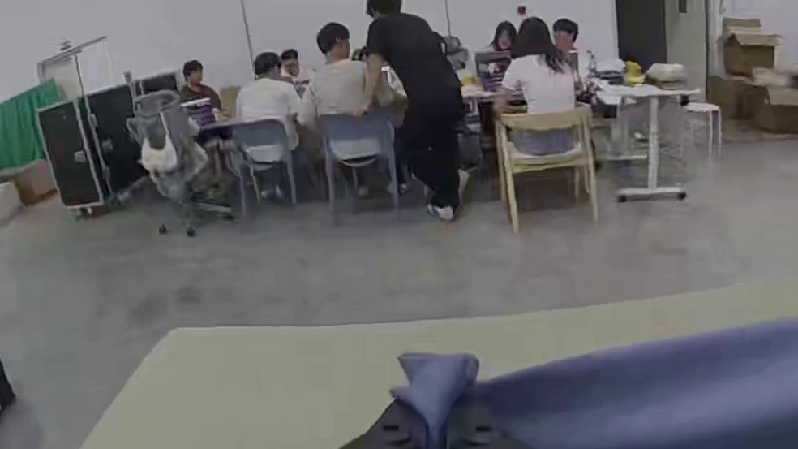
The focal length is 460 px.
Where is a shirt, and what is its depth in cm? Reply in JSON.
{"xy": [401, 36], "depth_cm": 255.8}
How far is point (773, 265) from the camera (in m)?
1.97
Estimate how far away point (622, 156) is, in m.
3.68
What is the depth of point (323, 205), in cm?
358.5
